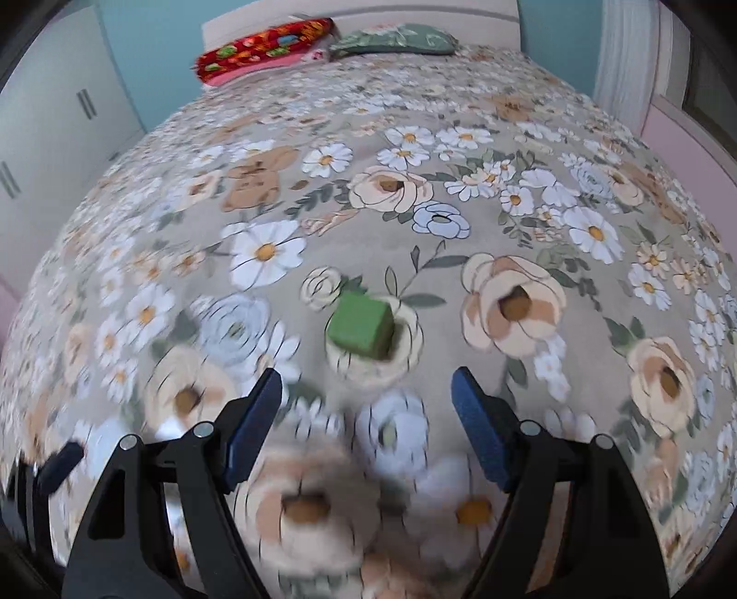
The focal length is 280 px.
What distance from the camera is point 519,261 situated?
19.8cm

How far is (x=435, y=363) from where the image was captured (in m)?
0.17

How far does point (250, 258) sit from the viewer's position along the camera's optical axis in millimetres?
238

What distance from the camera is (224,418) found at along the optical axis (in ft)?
0.26

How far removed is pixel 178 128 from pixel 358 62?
706mm

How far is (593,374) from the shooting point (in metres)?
0.14

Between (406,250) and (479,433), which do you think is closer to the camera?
(479,433)

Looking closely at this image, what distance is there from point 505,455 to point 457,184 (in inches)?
10.15

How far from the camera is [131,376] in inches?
7.05

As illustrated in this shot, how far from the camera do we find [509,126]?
0.35 m

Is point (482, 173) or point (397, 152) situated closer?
point (482, 173)

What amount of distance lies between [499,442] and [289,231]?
0.23m

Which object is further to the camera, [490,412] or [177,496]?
[177,496]

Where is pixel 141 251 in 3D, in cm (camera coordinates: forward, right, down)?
(27.8, -29.0, -6.5)

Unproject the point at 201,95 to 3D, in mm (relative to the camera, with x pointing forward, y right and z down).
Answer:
(1021, -885, -1113)

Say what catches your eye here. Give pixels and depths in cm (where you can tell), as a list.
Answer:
- pink ledge (691, 152)
- small green block (361, 327): 15.6 cm

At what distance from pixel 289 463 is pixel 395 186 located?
0.25m

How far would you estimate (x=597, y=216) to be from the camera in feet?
0.71
